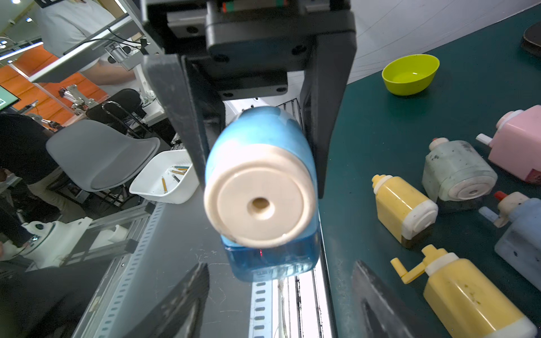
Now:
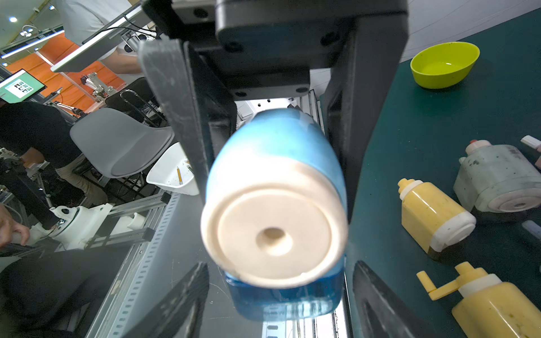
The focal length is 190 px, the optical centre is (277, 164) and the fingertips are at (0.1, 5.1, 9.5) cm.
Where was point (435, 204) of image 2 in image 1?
[403, 195]
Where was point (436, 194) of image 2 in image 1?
[403, 186]
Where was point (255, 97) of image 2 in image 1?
[241, 97]
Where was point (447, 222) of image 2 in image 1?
[413, 210]
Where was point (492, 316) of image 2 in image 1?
[451, 289]
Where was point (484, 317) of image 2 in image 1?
[445, 291]
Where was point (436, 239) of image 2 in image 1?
[405, 227]
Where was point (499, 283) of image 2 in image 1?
[456, 259]
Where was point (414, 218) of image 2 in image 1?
[387, 210]
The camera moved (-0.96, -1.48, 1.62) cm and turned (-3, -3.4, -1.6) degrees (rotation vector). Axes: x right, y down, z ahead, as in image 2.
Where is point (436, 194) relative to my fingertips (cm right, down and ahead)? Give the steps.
Same point in image 1: (403, 186)
Lens distortion: small
Corrected for the turn = (403, 186) rotated by (3, 3.4, 1.6) degrees = (419, 180)
Disparity in x = 419 - 436 = -17 px
Pixels from centre = 419 - 277 = 142 px
Depth = (focal length × move right - pixels from centre × move ahead) / disparity = (190 × (-0.96) - 142 × 1.62) / (-17) = (-182.4 - 230.04) / (-17) = -412.44 / (-17) = 24.3 cm
Right of the camera ≈ 20.3 cm
Down from the camera ≈ 3.6 cm
From the fingertips = (right, down, depth) - fingertips = (20.3, 3.6, 24.3) - (0.1, 5.1, 9.5) = (20.2, -1.5, 14.8) cm
Would the fingertips close on that exact spot? no
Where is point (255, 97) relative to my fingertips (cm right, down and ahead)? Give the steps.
Same point in image 1: (241, 97)
Lens distortion: small, but non-square pixels can throw off triangulation
Depth by eye ≈ 11.8 cm
Right of the camera ≈ -1.3 cm
Down from the camera ≈ -3.9 cm
From the fingertips = (right, down, depth) - fingertips = (-1.3, -3.9, 11.8) - (0.1, 5.1, 9.5) = (-1.4, -9.0, 2.3) cm
Would the fingertips close on that exact spot? no
